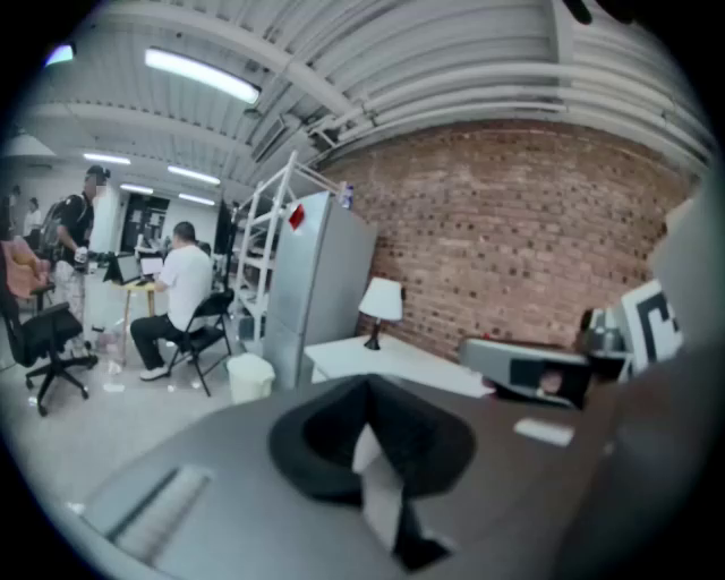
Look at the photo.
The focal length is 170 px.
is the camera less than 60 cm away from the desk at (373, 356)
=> Nope
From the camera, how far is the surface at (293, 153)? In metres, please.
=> It's roughly 1.137 m from the lens.
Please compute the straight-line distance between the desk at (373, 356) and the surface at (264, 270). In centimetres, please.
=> Somewhere around 102.4 cm.
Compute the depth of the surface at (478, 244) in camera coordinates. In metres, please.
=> That's 0.901 m.
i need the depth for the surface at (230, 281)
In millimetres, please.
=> Its depth is about 2418 mm.
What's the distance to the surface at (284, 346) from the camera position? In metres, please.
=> Estimated at 1.025 m.
